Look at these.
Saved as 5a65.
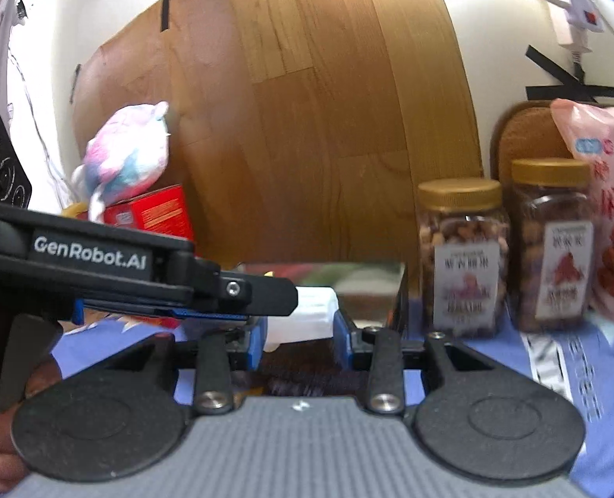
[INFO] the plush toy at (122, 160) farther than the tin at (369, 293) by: 2.9 inches
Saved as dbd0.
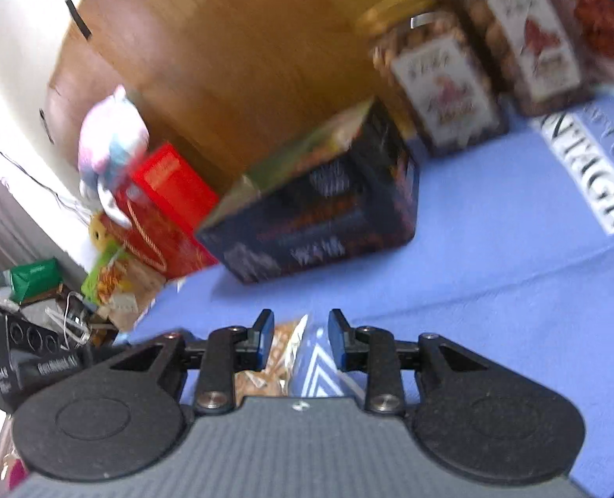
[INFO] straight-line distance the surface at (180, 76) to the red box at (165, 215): 8.3 inches
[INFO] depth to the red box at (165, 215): 15.3 inches
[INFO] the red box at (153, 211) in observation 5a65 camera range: 14.3 inches
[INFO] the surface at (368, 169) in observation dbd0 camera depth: 6.6 inches
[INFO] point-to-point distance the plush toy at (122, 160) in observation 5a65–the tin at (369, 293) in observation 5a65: 13.2 inches
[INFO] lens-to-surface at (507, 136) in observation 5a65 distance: 10.0 inches
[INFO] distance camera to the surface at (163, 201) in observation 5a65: 14.9 inches
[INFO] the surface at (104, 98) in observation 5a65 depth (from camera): 16.7 inches
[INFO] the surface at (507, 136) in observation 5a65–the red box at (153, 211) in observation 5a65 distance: 17.9 inches
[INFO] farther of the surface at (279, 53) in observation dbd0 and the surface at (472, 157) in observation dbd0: the surface at (279, 53) in observation dbd0
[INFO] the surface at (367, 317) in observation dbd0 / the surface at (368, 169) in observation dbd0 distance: 3.5 inches
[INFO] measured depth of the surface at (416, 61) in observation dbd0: 7.5 inches
